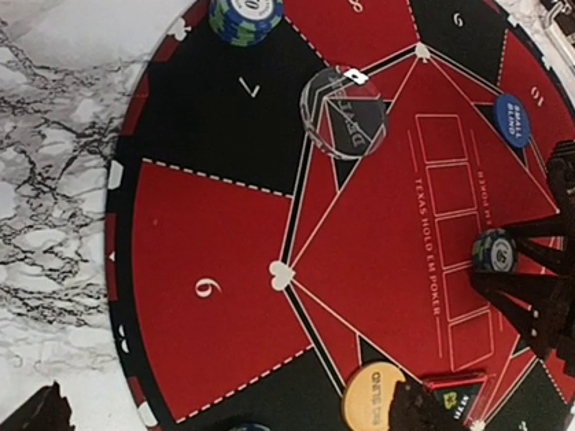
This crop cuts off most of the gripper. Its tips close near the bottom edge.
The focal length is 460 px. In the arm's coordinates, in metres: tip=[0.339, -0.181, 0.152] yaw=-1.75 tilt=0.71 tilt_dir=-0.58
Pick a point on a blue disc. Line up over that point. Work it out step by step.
Blue disc: pixel (512, 120)
Where the gripper would land: (141, 333)
Gap right in the image ~ 0.302 m
Gap up in the image ~ 0.144 m
Image right, in the arm's axes = (cos(yaw), sin(yaw)) = (cos(-1.75), sin(-1.75)) = (-0.178, -0.984)
Image up, in the arm's axes = (-sin(yaw), cos(yaw)) = (0.984, -0.178)
Move = gap right * image right + gap up * image up = 0.302 * (-0.178, -0.984) + 0.144 * (0.984, -0.178) = (0.088, -0.323) m
Goal = tip + move = (0.339, -0.181) + (0.088, -0.323) = (0.427, -0.504) m
Distance to move = sqrt(0.088**2 + (-0.323)**2) = 0.335 m
Lined up before moving (within 0.02 m)? 0.335 >= 0.02, so no
